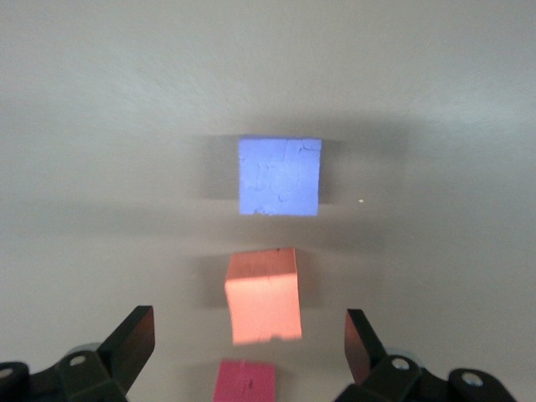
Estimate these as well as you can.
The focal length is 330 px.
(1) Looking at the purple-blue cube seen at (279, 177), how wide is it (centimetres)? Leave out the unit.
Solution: 6.1
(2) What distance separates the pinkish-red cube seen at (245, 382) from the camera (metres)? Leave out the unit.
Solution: 0.334
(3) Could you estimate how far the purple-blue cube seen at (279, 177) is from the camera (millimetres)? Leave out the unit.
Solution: 248
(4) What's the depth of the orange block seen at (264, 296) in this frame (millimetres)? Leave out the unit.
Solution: 274
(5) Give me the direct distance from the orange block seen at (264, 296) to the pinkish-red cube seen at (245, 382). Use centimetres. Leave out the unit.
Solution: 12.5
